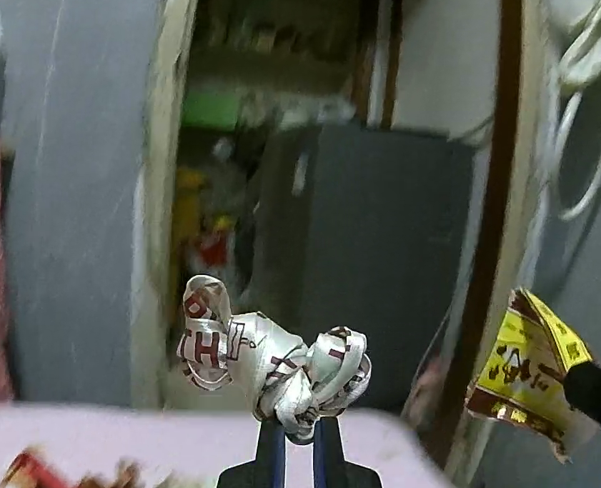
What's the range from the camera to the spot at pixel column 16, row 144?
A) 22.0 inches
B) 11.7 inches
A) 22.0 inches
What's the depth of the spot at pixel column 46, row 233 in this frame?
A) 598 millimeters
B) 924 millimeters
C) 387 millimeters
A) 598 millimeters
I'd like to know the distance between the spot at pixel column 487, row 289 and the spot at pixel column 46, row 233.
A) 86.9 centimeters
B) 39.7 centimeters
A) 86.9 centimeters
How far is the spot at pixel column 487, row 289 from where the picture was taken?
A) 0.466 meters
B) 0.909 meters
B) 0.909 meters
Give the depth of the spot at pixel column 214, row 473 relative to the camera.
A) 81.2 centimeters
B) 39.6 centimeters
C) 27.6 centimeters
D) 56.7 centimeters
C) 27.6 centimeters
